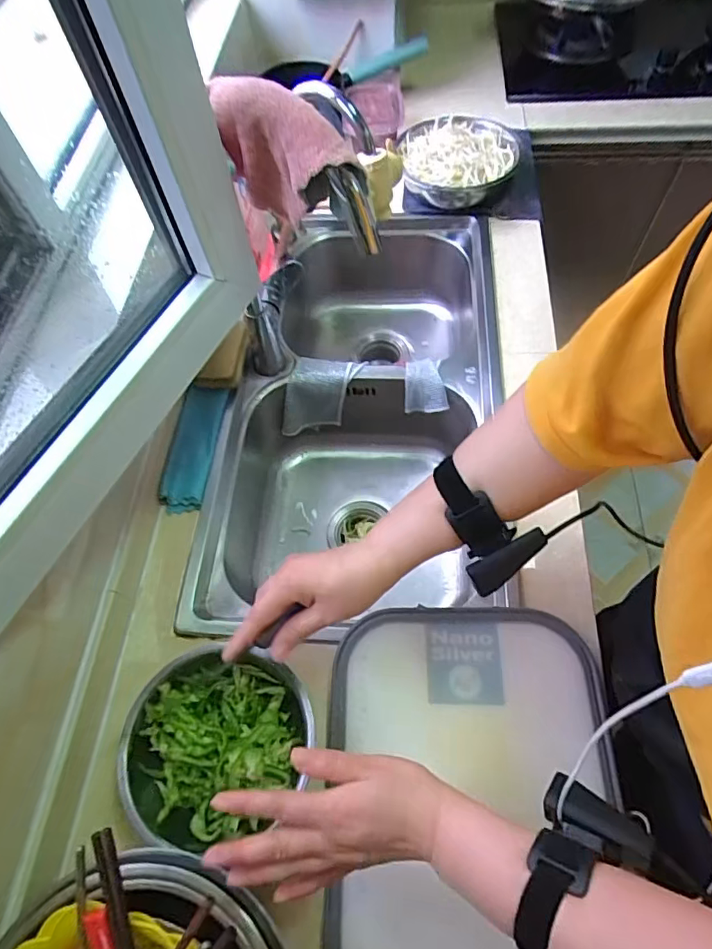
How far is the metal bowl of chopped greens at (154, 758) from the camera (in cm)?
51.3
